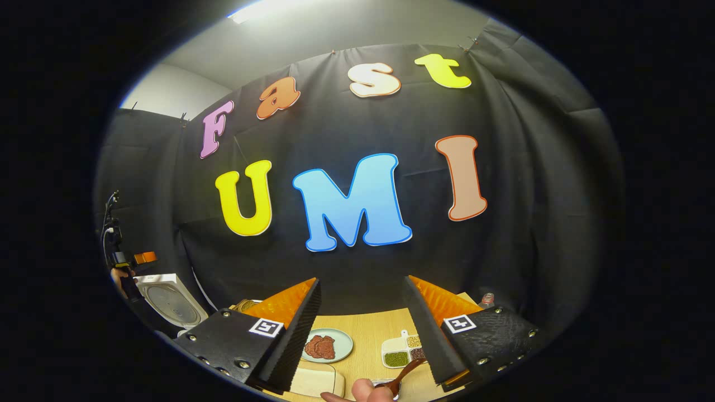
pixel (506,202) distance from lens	46.6cm
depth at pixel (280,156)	55.9cm
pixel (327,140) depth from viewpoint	53.7cm
